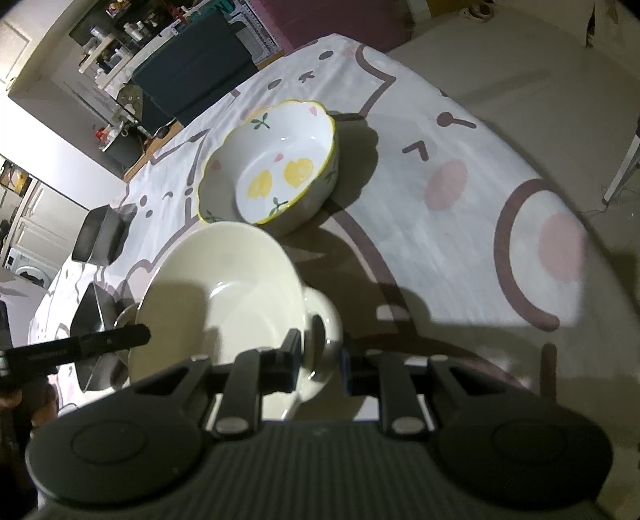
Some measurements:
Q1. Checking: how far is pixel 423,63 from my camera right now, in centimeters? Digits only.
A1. 132.2

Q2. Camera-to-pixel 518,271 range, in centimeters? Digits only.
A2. 16.5

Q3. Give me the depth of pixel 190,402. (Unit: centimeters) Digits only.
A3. 6.5

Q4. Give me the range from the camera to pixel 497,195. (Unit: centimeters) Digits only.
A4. 18.7

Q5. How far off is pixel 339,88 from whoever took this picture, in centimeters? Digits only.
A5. 30.8

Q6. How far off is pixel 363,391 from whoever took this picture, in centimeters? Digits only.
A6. 9.2

